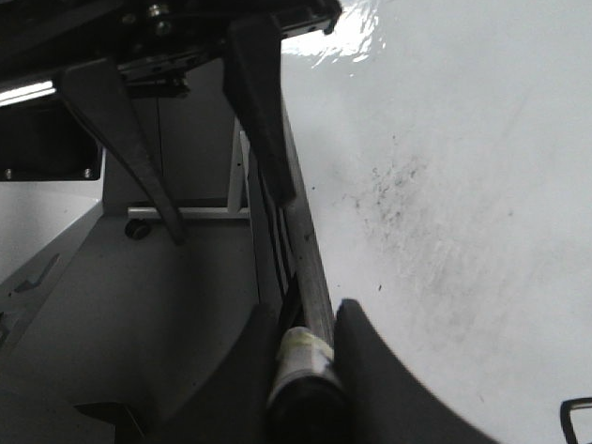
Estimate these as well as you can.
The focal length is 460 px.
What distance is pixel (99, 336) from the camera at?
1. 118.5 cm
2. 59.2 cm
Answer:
1
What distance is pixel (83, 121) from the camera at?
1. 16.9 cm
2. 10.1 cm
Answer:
1
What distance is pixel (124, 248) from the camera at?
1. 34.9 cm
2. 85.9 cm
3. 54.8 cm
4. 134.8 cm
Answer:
4
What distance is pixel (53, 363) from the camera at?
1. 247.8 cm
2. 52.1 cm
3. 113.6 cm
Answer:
3
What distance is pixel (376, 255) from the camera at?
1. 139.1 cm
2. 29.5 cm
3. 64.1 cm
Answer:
2
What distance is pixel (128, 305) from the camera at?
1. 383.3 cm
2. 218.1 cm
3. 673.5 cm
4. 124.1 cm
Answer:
4
